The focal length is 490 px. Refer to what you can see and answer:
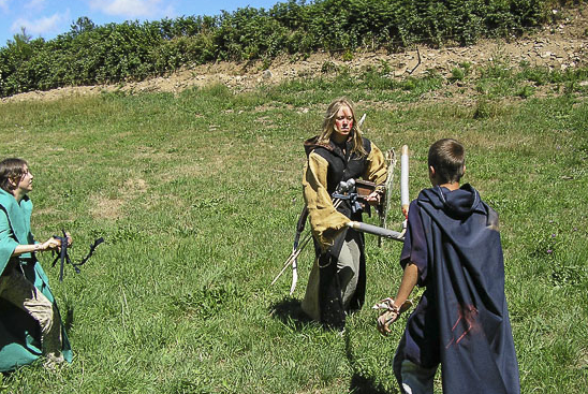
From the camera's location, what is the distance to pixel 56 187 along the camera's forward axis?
11.3 meters

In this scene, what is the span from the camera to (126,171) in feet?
41.8

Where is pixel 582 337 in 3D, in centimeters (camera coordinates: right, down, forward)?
(268, 131, 457)

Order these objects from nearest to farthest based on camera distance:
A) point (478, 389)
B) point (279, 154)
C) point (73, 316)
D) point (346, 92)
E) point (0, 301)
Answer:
1. point (478, 389)
2. point (0, 301)
3. point (73, 316)
4. point (279, 154)
5. point (346, 92)

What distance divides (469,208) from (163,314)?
3.69 metres

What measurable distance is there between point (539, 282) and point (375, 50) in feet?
58.1

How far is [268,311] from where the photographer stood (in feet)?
17.6

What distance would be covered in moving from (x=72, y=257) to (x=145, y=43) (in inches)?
866

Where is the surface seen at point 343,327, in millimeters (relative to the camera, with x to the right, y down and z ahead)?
(492, 1290, 4835)

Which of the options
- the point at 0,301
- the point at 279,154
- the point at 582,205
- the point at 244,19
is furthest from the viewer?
the point at 244,19

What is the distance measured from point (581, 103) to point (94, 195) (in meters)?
14.0

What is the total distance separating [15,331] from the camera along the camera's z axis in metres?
4.10

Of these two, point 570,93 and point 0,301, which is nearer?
point 0,301

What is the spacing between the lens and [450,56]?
19884 millimetres

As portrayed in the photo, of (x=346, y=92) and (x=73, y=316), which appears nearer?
(x=73, y=316)

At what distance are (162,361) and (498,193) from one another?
7.02 metres

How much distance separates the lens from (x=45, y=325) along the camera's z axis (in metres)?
4.07

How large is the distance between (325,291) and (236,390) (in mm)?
1222

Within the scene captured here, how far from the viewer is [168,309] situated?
5.49 metres

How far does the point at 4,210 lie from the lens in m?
3.84

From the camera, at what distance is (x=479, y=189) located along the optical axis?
966 cm

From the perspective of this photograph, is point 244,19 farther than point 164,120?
Yes

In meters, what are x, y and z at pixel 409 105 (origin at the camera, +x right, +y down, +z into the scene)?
(4.07, -3.22, 17.27)
